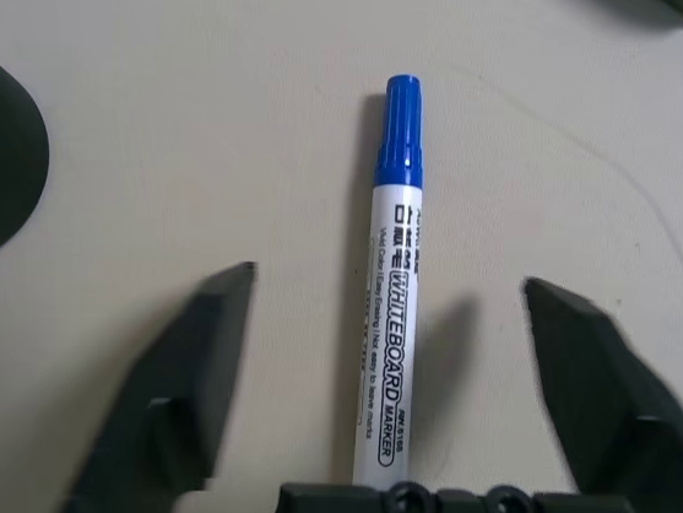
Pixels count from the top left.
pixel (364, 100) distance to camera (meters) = 0.146
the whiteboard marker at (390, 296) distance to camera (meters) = 0.131
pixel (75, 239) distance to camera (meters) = 0.137
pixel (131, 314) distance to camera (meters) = 0.136
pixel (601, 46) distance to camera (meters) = 0.153
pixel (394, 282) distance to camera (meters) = 0.131
